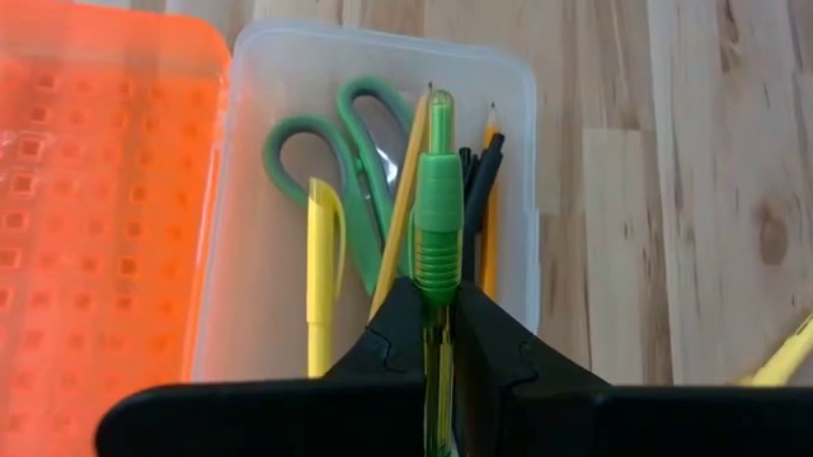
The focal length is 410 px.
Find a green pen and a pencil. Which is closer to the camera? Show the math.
Green pen: at (438, 191), depth: about 9.3 cm
Pencil: at (489, 236), depth: about 19.8 cm
Comparison: 9.3 < 19.8
Closer to the camera: green pen
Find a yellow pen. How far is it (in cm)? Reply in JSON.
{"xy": [325, 210], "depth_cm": 18.0}
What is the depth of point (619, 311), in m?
0.211
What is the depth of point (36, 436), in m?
0.171
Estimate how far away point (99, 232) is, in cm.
18.7
